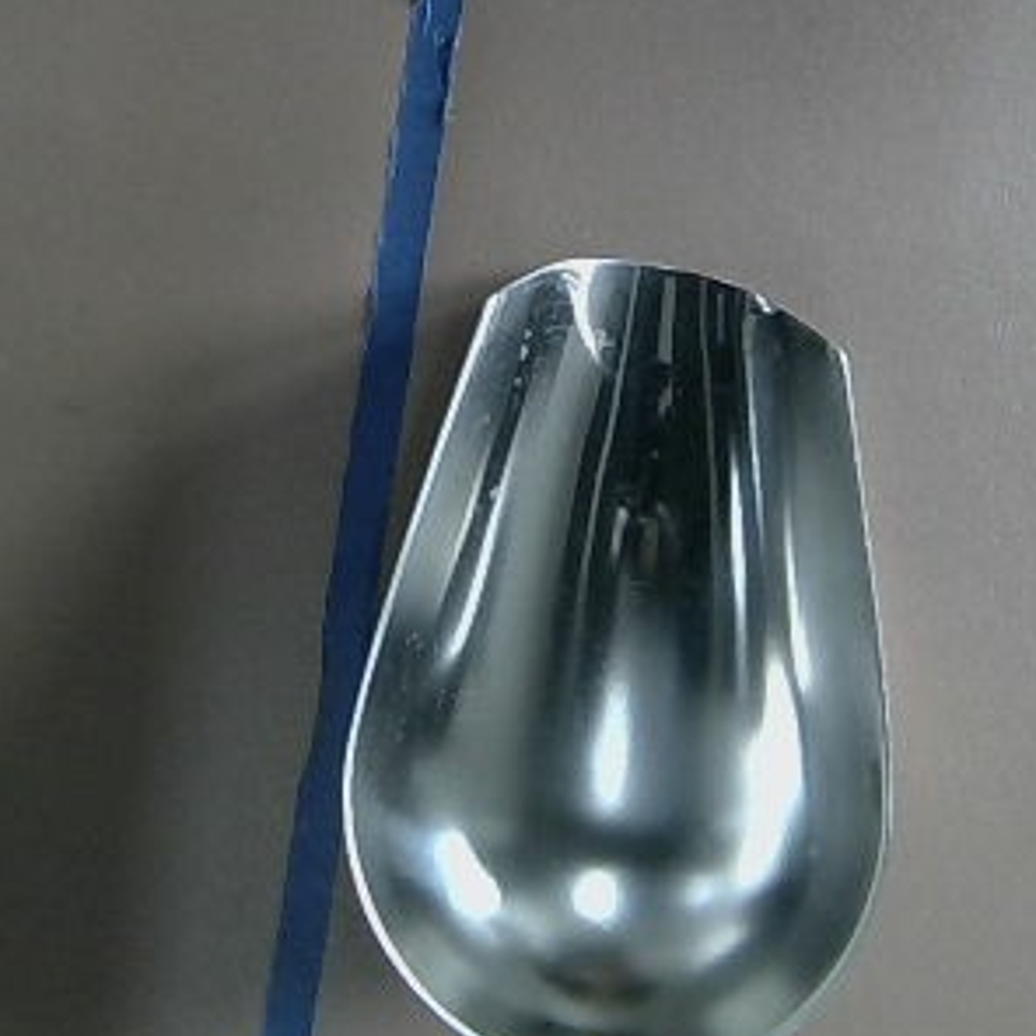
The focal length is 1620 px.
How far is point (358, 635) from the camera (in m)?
0.33
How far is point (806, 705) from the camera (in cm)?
30.3
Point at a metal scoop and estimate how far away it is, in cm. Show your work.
Position in the image: (624, 799)
Edge pixels: (362, 696), (883, 696)
Apparent span = 883 - 362 = 521 px
Real span: about 9.7 cm
Depth = focal length * real span / apparent span = 1620 * 9.7 / 521 = 30.2 cm
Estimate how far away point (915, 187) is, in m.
0.33
